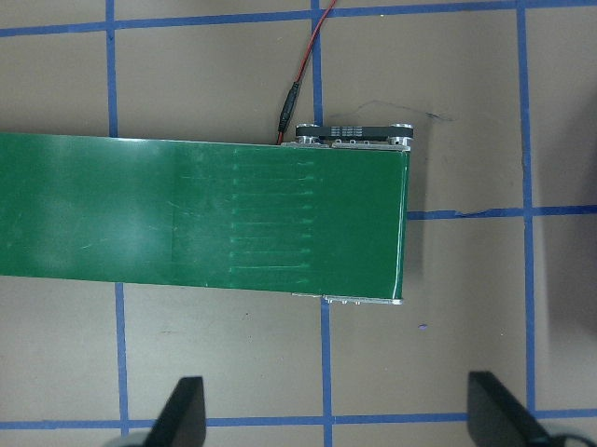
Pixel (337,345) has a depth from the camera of 515 mm.
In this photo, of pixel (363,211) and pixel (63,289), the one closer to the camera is pixel (363,211).
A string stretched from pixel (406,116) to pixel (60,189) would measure 388 mm.
